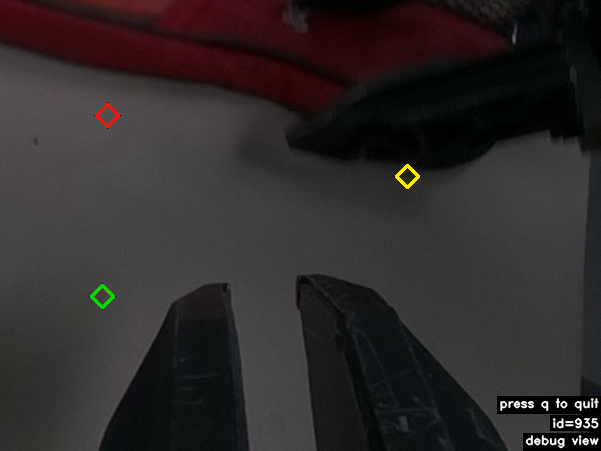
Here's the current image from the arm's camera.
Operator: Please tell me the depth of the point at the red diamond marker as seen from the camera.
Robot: Somewhere near 20.4cm.
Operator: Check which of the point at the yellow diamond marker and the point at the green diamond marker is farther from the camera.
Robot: The point at the yellow diamond marker is further.
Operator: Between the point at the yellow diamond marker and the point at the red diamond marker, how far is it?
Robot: Somewhere around 9.8cm.
